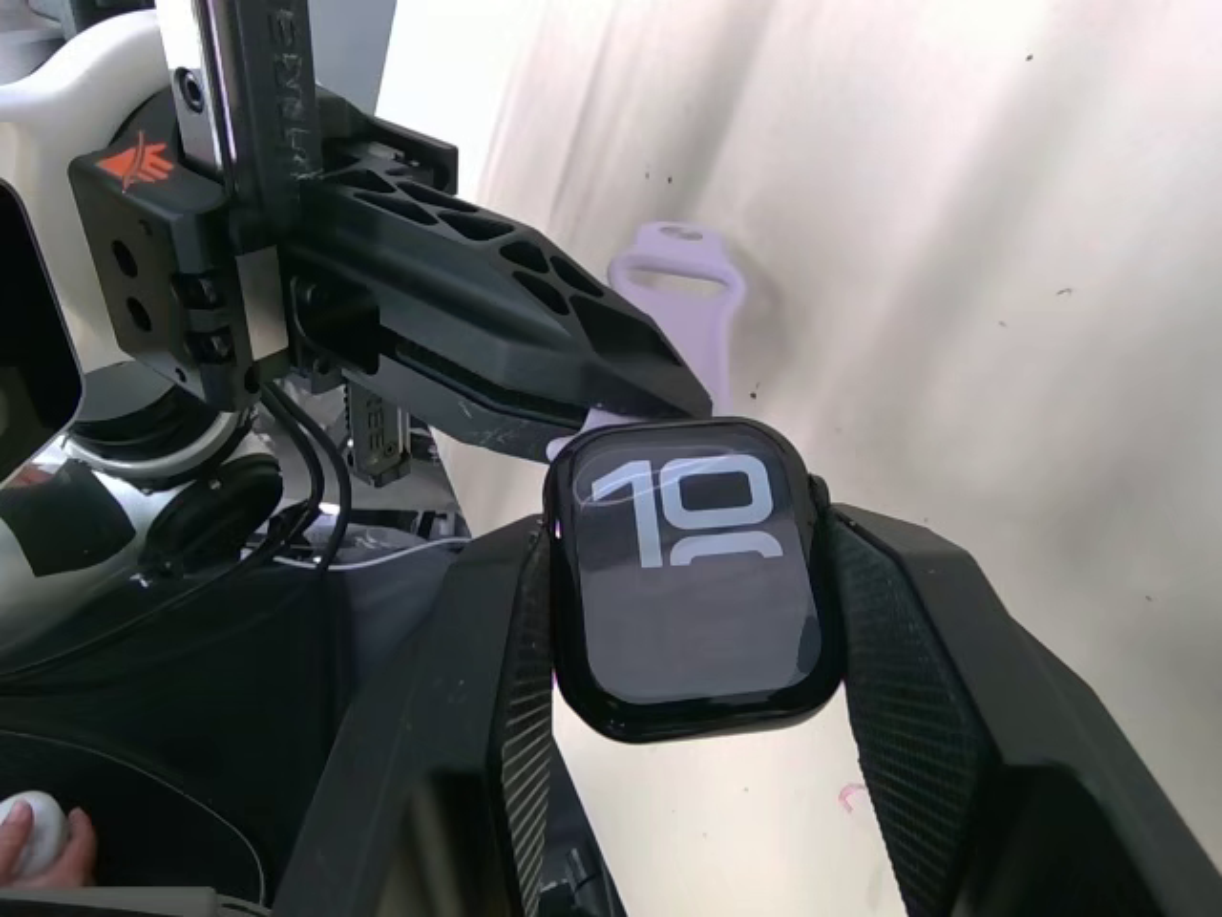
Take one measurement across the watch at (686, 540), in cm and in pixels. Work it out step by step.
Actual span ≈ 3.9 cm
Edges: (675, 425), (706, 737)
Span in pixels = √((706 − 675)² + (737 − 425)²) = 314 px
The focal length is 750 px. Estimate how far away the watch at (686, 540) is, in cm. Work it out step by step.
Distance from the camera = focal length × actual span ÷ span in pixels = 750 × 3.9 ÷ 314 = 9.3 cm
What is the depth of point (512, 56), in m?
0.376
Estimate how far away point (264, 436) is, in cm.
33.0
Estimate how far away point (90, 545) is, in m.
0.296
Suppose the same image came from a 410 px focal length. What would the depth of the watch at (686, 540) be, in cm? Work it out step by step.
Distance from the camera = focal length × actual span ÷ span in pixels = 410 × 3.9 ÷ 314 = 5.1 cm
